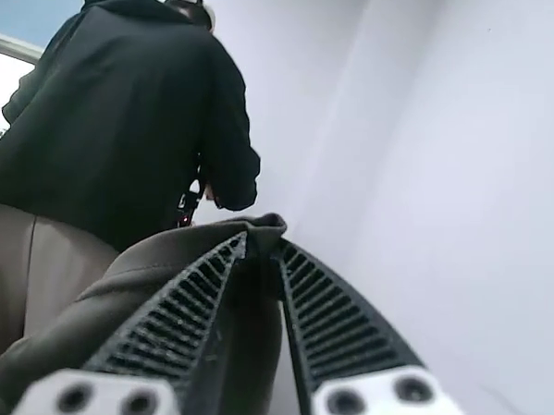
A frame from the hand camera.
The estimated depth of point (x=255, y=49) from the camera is 131.1 cm.
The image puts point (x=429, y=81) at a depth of 102.8 cm.
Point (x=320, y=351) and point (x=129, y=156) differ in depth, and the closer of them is point (x=320, y=351).
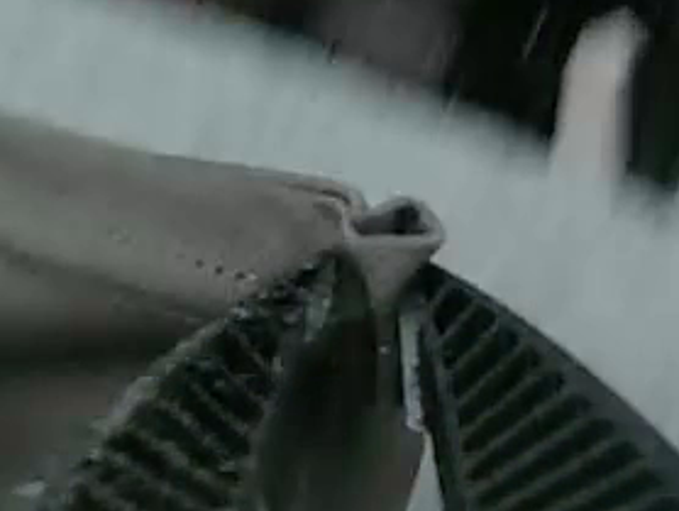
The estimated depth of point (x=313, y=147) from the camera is 43.9 cm.
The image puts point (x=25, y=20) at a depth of 44.0 cm.
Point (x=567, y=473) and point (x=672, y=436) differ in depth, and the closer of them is point (x=567, y=473).
